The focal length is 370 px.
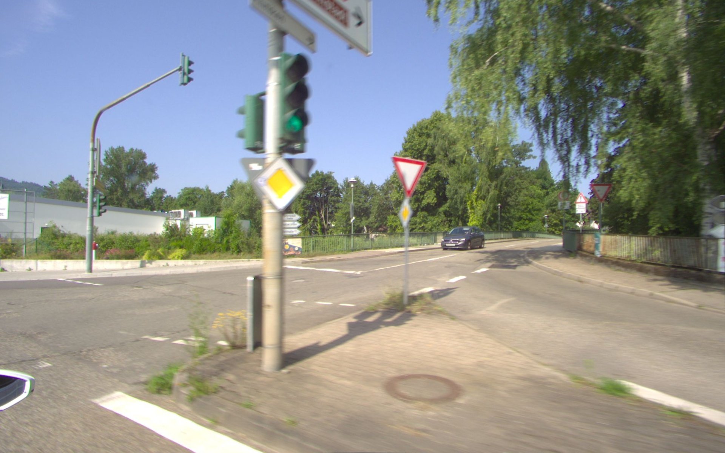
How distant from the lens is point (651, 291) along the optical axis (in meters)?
8.51

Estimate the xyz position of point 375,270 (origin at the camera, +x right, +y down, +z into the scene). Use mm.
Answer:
(470, 1324, 13584)

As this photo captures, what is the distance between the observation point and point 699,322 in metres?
6.19

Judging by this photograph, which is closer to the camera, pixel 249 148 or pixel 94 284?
pixel 249 148

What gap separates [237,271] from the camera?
47.9ft

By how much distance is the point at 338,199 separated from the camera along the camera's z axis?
64656mm

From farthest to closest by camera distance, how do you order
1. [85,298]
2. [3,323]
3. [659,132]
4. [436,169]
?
[436,169], [659,132], [85,298], [3,323]

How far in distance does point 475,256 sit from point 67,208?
67767 millimetres

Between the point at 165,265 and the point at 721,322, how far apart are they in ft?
60.4

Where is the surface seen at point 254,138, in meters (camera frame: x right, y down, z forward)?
(-1.20, -1.00, 4.08)

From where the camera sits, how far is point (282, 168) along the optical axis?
3.87 metres

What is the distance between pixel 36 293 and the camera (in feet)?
33.8

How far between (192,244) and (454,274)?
27.0 metres

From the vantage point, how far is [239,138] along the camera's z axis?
4.21m

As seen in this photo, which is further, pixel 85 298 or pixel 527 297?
pixel 85 298

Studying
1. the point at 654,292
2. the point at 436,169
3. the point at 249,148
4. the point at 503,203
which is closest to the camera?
the point at 249,148

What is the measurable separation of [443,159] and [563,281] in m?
34.2

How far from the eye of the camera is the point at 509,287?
9.99 m

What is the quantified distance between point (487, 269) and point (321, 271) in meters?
6.15

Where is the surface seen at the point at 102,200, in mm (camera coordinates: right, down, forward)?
(-10634, -1286, 15122)

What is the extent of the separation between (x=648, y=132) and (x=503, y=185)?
33.2 m

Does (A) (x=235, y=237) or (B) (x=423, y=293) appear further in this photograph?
(A) (x=235, y=237)

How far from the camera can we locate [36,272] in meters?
15.5
